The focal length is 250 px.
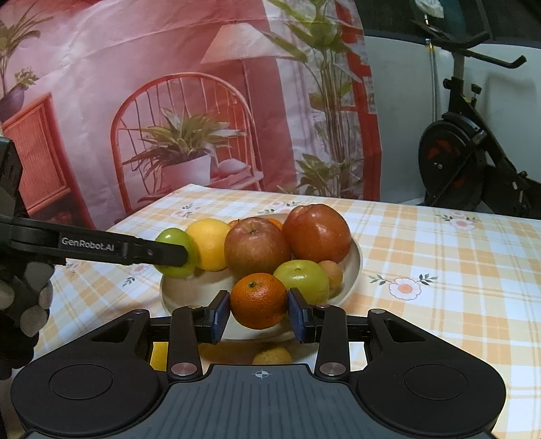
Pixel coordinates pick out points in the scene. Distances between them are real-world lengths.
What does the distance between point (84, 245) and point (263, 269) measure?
13.7 cm

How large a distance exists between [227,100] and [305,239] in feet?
1.873

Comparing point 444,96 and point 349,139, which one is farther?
point 444,96

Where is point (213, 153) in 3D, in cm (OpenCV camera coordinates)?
(-12.7, -23.3, 67.7)

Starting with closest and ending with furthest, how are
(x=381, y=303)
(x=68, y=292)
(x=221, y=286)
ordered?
1. (x=381, y=303)
2. (x=221, y=286)
3. (x=68, y=292)

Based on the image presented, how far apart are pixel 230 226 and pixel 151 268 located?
0.438 feet

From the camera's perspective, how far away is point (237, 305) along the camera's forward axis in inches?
5.18

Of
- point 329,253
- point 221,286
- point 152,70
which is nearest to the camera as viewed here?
point 329,253

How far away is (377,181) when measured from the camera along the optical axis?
0.925 meters

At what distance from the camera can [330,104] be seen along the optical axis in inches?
28.86

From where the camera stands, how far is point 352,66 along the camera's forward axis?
0.693 meters

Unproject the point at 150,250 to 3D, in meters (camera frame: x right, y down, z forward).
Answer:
(-0.084, 0.011, 0.183)

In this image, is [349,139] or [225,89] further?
[349,139]

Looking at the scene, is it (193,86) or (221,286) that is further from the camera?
(193,86)

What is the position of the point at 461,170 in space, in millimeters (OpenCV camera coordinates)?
(930, -304, 852)

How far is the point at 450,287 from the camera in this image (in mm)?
180

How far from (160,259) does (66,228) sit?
87 mm

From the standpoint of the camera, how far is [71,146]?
1.675 ft

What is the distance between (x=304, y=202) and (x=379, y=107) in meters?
1.137

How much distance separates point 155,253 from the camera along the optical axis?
0.612 ft

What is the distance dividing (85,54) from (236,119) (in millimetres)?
495

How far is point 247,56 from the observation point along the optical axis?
0.584 metres

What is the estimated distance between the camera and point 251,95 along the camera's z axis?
0.644 metres
